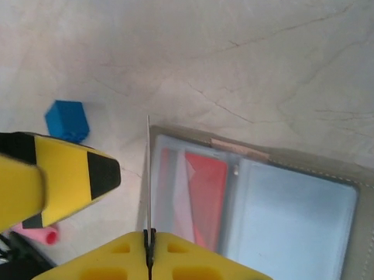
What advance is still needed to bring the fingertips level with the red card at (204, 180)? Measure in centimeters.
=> 10.4 cm
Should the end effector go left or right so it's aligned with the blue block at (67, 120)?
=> Left
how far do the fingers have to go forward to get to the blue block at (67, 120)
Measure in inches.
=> 8.6 in
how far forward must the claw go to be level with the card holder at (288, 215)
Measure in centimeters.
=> 6.1 cm
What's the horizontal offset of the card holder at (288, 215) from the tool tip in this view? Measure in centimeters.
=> 7.6 cm to the right
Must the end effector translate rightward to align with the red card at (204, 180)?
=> Yes
